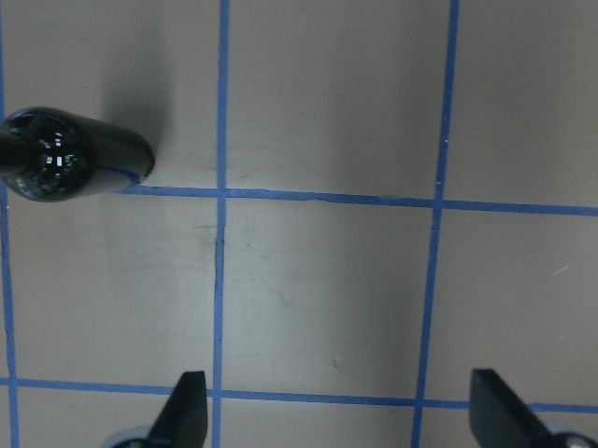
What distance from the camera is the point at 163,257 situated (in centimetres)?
48.8

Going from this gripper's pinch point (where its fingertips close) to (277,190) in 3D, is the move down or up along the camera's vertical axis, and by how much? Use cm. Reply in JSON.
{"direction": "up", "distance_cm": 9.4}

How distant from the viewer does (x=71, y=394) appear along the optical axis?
1.673 ft

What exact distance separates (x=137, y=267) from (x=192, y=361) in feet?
0.418

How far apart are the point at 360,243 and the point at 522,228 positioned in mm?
184

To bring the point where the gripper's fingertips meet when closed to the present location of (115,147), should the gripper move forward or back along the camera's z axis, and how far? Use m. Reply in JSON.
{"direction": "forward", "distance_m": 0.211}

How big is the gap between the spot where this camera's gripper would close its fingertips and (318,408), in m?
0.390

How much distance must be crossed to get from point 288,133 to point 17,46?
0.986ft

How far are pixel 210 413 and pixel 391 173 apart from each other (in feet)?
1.160

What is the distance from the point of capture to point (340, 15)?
17.84 inches

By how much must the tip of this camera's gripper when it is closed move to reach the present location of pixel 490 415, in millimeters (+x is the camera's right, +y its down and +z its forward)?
(45, 0, -30)

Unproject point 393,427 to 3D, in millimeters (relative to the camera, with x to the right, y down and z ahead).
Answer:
(109, 247, 519)

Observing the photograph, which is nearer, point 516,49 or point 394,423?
point 516,49

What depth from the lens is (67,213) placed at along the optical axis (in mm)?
480

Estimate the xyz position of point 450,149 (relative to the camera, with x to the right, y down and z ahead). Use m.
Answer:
(0.162, -0.081, 0.474)

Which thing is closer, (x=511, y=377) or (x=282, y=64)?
(x=282, y=64)

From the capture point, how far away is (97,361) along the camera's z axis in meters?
0.504

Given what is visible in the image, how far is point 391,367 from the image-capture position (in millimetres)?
509

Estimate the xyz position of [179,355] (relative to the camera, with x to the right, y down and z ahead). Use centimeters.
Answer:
(-14.4, 15.4, 50.4)

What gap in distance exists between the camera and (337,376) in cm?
51.0

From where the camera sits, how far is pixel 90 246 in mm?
486

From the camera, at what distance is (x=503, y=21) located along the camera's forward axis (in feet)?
1.493

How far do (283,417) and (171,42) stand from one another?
44.3cm

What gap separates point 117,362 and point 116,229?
158mm
